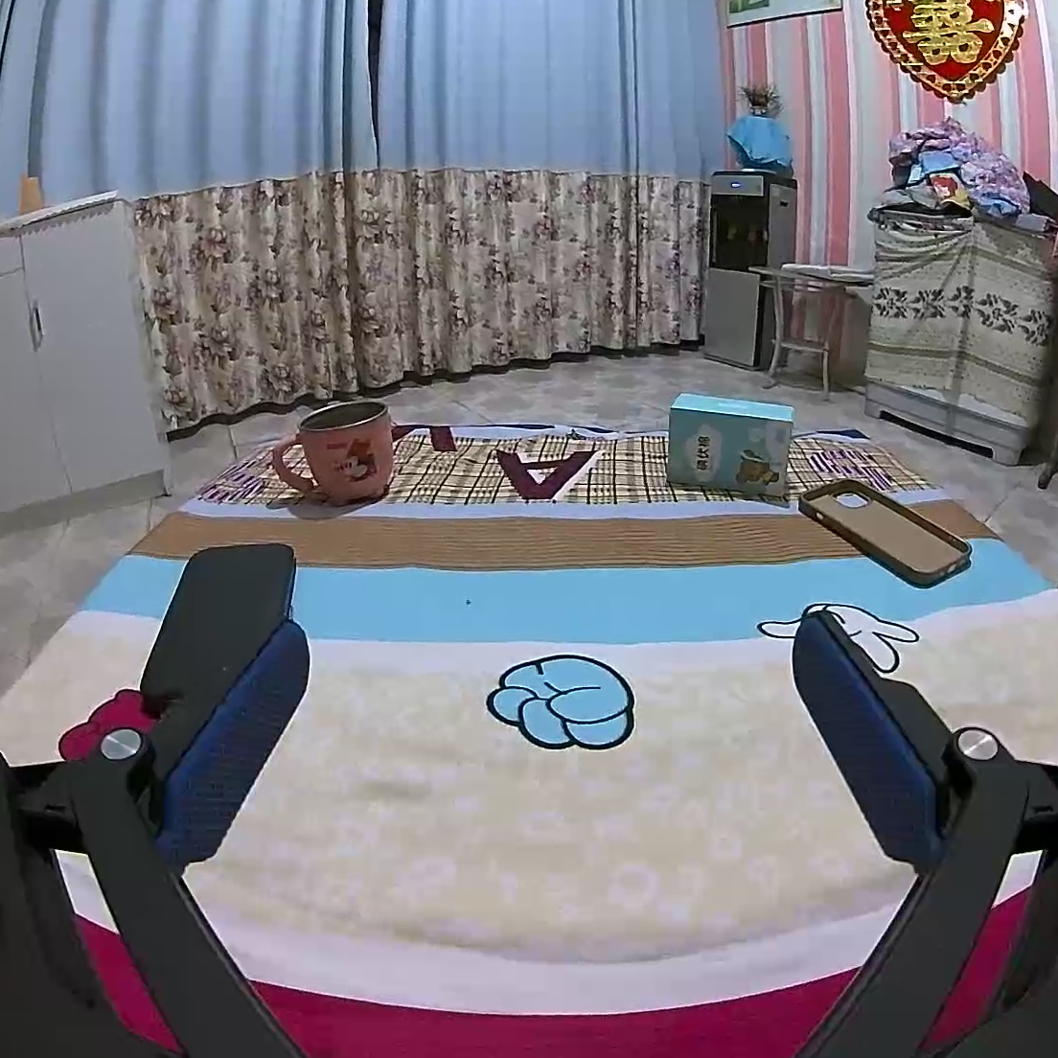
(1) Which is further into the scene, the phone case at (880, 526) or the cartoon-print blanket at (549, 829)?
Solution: The phone case.
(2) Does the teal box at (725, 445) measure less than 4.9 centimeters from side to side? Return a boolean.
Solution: False
